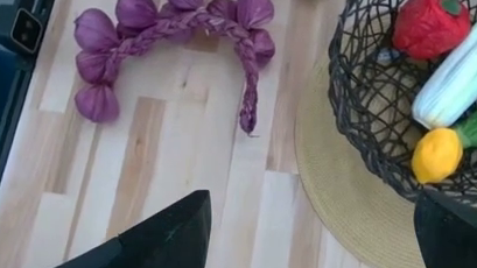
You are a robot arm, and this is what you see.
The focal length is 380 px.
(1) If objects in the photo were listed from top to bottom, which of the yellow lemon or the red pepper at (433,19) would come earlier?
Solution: the red pepper
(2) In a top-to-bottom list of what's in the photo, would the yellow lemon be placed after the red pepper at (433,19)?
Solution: yes
